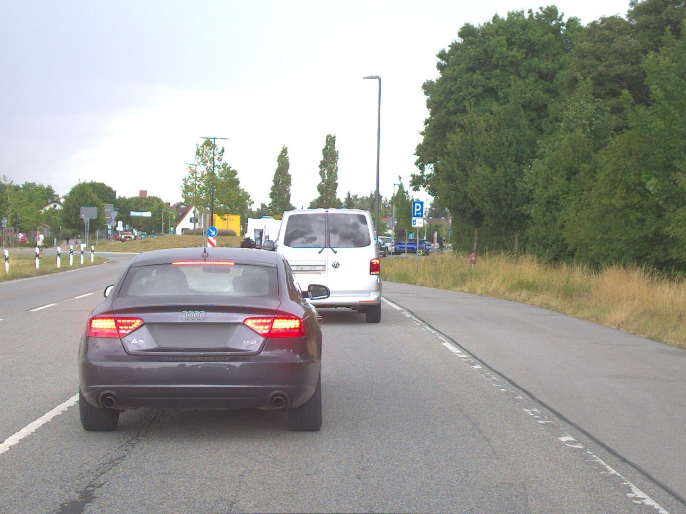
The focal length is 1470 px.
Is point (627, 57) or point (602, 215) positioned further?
point (627, 57)

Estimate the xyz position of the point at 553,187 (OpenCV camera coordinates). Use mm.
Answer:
(7289, -2398, 51093)

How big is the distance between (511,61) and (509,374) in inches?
2486

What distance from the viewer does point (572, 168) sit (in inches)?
2003

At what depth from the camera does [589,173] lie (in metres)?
51.3

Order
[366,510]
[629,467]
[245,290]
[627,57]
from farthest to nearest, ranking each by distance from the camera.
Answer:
[627,57] > [245,290] > [629,467] > [366,510]

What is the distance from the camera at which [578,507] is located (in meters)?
8.37

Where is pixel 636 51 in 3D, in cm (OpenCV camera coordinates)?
(1169, -811, 5857)

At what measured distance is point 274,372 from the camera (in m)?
10.2

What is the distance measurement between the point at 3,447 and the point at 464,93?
2776 inches

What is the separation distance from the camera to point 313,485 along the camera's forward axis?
29.2 feet

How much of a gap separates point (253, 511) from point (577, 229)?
3947cm

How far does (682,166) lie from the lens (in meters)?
40.6

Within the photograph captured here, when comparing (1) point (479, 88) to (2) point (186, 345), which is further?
(1) point (479, 88)

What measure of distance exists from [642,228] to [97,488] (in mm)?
32406

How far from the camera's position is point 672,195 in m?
38.3

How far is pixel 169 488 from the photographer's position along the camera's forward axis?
8909 mm

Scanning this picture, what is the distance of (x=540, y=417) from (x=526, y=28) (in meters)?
69.5

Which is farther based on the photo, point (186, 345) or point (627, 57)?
point (627, 57)

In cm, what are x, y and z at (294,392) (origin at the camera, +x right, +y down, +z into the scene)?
(-34, 94, 1020)

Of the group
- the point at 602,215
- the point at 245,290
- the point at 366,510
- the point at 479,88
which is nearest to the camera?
the point at 366,510

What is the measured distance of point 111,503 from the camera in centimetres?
832

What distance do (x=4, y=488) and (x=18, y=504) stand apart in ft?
1.70
